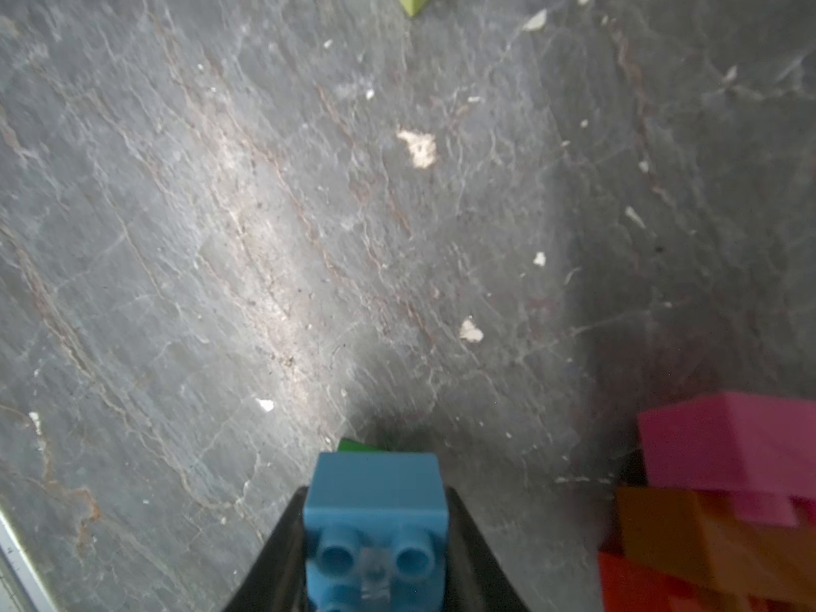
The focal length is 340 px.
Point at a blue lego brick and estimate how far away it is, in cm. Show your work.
Location: (377, 517)
Edges: (306, 532), (447, 532)
Apparent size = 447 - 306 = 141 px
Actual size ≈ 3.1 cm
Distance = focal length * actual size / apparent size = 340 * 3.1 / 141 = 7.5 cm
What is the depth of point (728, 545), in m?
0.079
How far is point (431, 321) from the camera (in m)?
0.105
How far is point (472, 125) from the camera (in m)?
0.092
